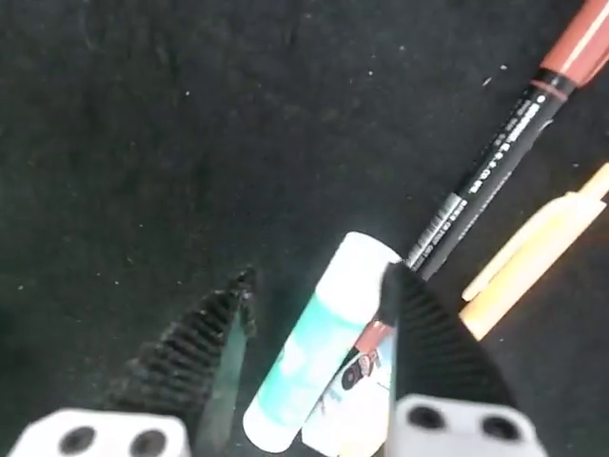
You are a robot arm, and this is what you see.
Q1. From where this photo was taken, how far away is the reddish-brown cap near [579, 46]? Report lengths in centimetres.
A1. 11.2 centimetres.

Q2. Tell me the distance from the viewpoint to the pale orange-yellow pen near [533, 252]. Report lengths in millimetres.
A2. 136 millimetres.

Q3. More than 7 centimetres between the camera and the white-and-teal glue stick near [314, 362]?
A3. Yep.

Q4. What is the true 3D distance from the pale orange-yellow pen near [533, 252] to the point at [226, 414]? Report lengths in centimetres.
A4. 10.3 centimetres.

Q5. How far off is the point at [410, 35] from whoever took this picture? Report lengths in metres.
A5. 0.117 metres.

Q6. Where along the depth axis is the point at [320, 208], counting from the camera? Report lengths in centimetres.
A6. 13.6 centimetres.

